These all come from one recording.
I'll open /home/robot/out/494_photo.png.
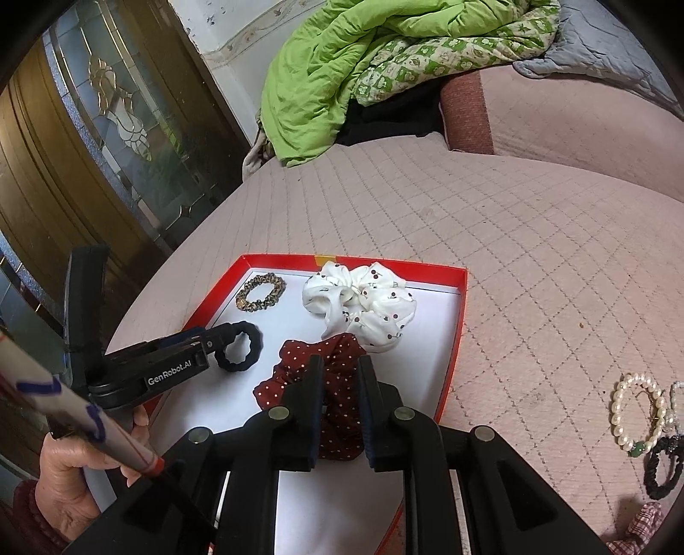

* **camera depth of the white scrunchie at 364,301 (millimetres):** 197
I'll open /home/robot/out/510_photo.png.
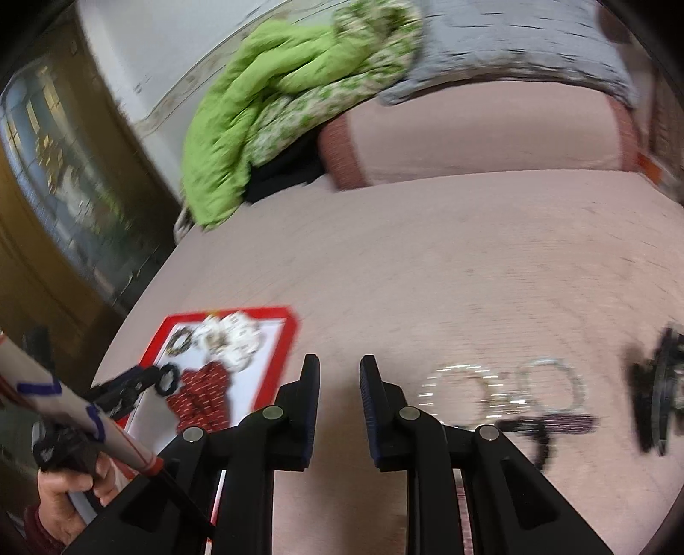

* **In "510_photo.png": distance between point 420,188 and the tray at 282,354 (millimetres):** 374
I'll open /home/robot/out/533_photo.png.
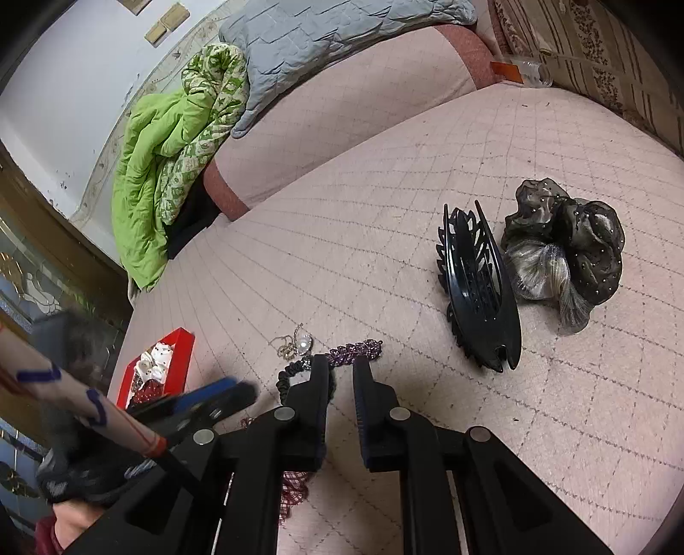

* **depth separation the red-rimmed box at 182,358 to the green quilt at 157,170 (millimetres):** 286
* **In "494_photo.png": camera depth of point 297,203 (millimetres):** 442
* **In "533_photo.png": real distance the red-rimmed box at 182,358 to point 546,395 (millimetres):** 419
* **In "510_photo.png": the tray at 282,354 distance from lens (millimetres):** 271
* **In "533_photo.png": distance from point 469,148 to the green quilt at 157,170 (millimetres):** 841
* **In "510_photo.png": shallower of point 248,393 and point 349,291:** point 248,393
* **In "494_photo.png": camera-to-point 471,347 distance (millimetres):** 179
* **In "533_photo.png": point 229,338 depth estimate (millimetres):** 318
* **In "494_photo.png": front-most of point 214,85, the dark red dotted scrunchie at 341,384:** dark red dotted scrunchie at 341,384
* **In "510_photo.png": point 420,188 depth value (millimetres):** 440
